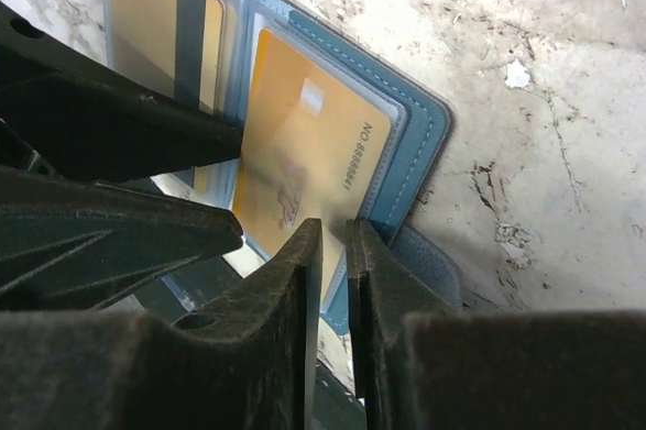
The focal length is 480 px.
Starting from the middle of the photo, should the arm slide right or left to avoid the tan-gold credit card at x=165, y=28?
right
Sliding the tan-gold credit card at x=165, y=28 away from the gold card at x=315, y=139? Push it left or right, as the camera sees it?
left
Compared with the tan-gold credit card at x=165, y=28, does the gold card at x=315, y=139 have more room between it and the photo's top edge?
yes
